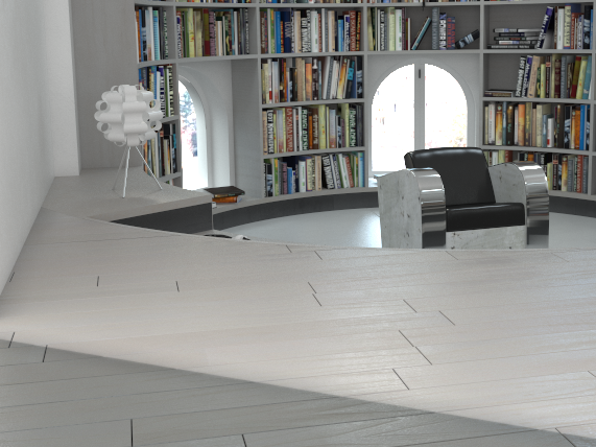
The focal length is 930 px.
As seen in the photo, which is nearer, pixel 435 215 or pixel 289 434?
pixel 289 434

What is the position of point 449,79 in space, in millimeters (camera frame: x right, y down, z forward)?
(5493, -5208, 33179)

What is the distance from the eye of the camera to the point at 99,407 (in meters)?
2.00

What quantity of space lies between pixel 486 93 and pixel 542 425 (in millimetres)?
5798

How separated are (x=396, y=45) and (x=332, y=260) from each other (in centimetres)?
459

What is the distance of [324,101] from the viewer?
289 inches

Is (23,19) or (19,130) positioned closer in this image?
(19,130)

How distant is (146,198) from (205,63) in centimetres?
289

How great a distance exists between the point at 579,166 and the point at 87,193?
13.4 ft

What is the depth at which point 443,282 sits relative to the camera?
2871mm

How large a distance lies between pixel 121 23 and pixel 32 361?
335cm

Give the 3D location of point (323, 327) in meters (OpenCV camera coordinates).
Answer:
(0.07, 0.28, 2.48)

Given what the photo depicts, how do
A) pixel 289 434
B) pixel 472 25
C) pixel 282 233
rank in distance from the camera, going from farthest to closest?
pixel 472 25
pixel 282 233
pixel 289 434

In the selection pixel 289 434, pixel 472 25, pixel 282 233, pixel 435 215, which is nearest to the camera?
pixel 289 434

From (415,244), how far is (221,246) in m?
2.12

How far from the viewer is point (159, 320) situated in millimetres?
2582

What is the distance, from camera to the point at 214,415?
195 cm

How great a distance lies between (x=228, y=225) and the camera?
6976 millimetres

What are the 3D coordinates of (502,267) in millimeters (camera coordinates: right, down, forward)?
(672, 146, 3023)

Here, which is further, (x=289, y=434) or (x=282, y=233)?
(x=282, y=233)

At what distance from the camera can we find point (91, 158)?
541 centimetres

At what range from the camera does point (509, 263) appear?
307cm

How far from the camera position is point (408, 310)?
2.60m
